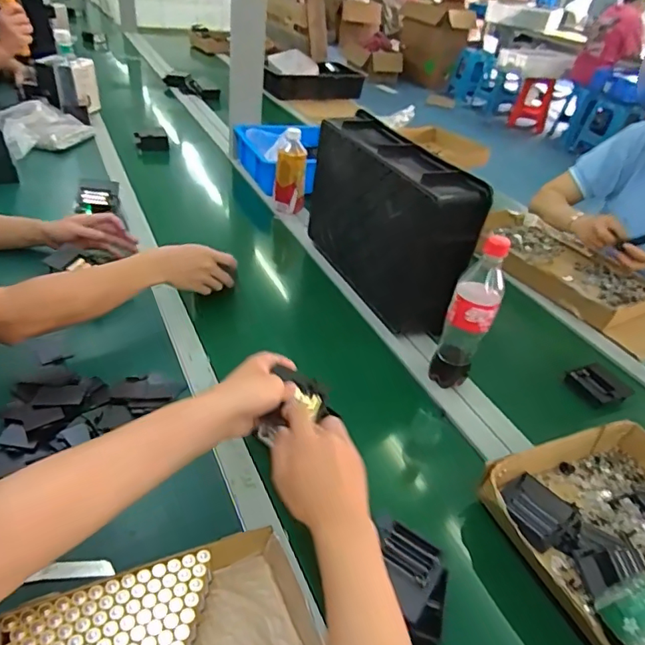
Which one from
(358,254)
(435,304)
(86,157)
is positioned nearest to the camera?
(435,304)

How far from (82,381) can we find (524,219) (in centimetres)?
115.6

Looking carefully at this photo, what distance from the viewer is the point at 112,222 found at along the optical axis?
974mm

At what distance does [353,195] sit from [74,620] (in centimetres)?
78.1

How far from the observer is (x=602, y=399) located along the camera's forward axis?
83.7 centimetres

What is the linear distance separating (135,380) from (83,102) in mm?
1350

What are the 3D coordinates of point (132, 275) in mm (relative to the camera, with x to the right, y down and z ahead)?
(-294, -70, 775)

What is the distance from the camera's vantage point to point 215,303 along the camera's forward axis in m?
1.640

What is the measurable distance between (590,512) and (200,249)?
0.684m

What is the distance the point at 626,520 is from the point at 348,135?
751 millimetres

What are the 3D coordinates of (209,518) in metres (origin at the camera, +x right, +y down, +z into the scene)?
(-0.151, 0.262, 0.644)

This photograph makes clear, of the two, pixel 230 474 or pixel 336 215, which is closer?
pixel 230 474

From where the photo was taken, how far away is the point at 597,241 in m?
1.168

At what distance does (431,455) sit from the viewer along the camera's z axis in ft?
2.975

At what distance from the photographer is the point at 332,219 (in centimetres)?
103.3

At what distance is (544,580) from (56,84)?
72.73 inches

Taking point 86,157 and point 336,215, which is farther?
point 86,157

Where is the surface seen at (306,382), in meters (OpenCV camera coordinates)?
(-0.022, 0.077, 0.627)

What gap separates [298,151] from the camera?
1.200 metres

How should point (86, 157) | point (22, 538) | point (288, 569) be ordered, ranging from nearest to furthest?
1. point (22, 538)
2. point (288, 569)
3. point (86, 157)

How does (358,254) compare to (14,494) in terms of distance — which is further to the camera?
(358,254)

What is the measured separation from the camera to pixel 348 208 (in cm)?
97.6

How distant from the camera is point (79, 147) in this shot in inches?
58.13
